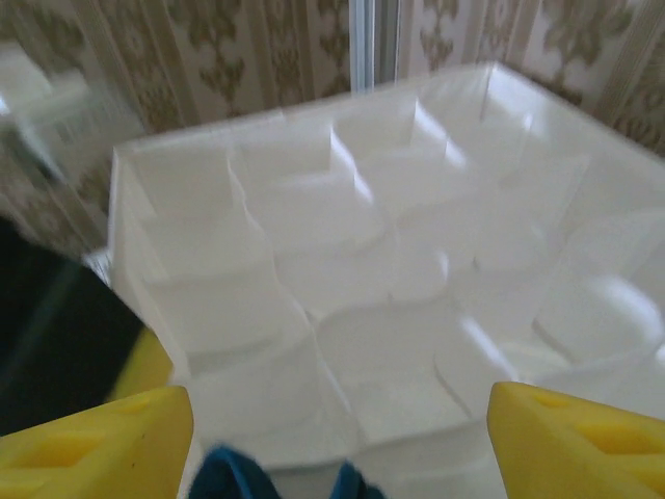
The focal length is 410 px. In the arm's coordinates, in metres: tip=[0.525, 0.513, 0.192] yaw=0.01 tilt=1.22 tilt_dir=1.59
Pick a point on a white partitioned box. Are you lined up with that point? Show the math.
White partitioned box: at (343, 264)
Spot straight below the gripper: (346, 485)
Offset right in the picture ≈ 0.001 m
Offset up in the picture ≈ 0.124 m
Picture right, in the arm's axes = (cos(yaw), sin(yaw)) = (cos(0.01), sin(0.01)) = (1.000, 0.010)
Picture up, in the arm's axes = (-sin(yaw), cos(yaw)) = (-0.010, 1.000)
Move = offset right × picture right + offset up × picture up = 0.001 × (1.000, 0.010) + 0.124 × (-0.010, 1.000) = (0.000, 0.124) m
Goal = tip + move = (0.525, 0.513) + (0.000, 0.124) = (0.525, 0.637) m
Distance to move = √(0.000² + 0.124²) = 0.124 m
Lined up (within 0.02 m)? 0.124 ≥ 0.02, so no
